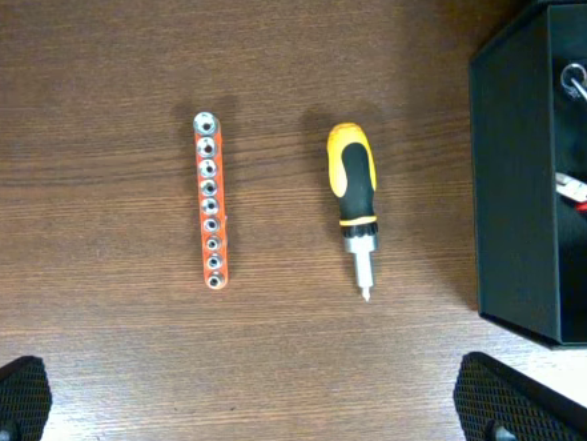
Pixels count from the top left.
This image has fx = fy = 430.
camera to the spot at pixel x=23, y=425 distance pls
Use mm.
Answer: The spot at pixel x=23, y=425 appears at a camera distance of 81 mm.
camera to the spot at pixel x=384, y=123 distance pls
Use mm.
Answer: The spot at pixel x=384, y=123 appears at a camera distance of 313 mm.
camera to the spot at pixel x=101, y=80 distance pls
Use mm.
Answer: The spot at pixel x=101, y=80 appears at a camera distance of 305 mm.
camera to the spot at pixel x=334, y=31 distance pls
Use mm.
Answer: The spot at pixel x=334, y=31 appears at a camera distance of 312 mm.
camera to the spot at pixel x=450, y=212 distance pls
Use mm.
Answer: The spot at pixel x=450, y=212 appears at a camera distance of 314 mm.
